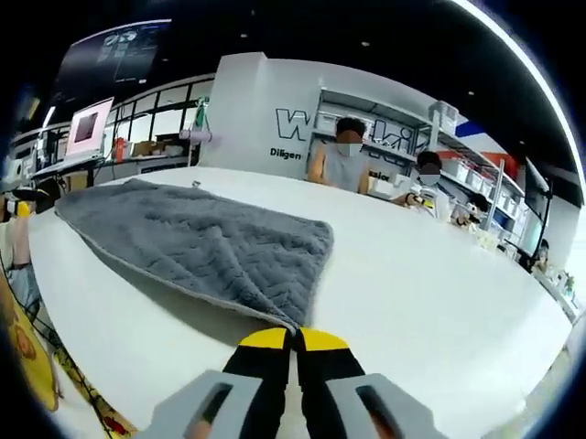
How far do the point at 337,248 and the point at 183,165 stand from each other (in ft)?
9.295

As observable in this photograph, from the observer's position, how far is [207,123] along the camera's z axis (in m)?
2.322

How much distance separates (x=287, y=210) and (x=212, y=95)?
3.014 m

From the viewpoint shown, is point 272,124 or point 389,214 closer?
point 389,214

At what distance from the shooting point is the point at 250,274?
0.193 m

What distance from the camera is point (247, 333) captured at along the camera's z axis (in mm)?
137

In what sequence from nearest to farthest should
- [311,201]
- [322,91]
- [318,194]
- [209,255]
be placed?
[209,255]
[311,201]
[318,194]
[322,91]

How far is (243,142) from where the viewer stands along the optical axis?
2.498 m

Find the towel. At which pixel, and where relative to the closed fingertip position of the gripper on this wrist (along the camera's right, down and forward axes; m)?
[201,242], offset (-0.132, -0.046, 0.104)

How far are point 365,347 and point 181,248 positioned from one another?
23.2 cm

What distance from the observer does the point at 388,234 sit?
17.37 inches

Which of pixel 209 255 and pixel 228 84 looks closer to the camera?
pixel 209 255

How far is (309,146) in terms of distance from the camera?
2261 mm

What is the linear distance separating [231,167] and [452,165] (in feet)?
11.301

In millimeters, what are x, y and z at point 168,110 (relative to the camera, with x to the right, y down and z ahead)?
(-2692, -2698, 2823)

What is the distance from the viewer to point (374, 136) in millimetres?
2221

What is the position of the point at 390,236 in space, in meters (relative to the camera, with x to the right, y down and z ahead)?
(0.234, 0.003, 0.428)

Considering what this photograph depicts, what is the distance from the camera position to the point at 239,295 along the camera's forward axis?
0.158 m
